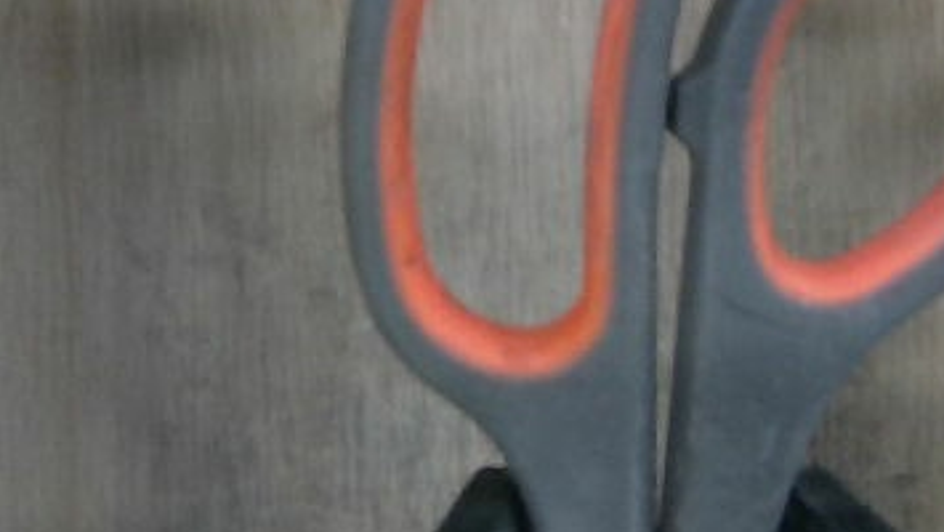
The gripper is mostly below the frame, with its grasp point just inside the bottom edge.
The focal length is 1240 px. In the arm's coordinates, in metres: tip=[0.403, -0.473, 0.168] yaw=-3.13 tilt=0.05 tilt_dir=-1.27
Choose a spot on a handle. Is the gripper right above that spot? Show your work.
Handle: pixel (559, 387)
Where the gripper would land: (647, 528)
Error right in the picture ≈ -0.010 m
Error up in the picture ≈ 0.028 m
Picture right, in the arm's axes = (cos(yaw), sin(yaw)) = (cos(-3.13), sin(-3.13)) = (-1.000, -0.012)
Picture up, in the arm's axes = (-sin(yaw), cos(yaw)) = (0.012, -1.000)
Move = error right × picture right + error up × picture up = -0.010 × (-1.000, -0.012) + 0.028 × (0.012, -1.000) = (0.010, -0.028) m
New position = tip + move = (0.403, -0.473) + (0.010, -0.028) = (0.413, -0.501) m
Length of the move = √(0.010² + (-0.028)²) = 0.030 m
Lined up (within 0.02 m)? 0.030 ≥ 0.02, so no
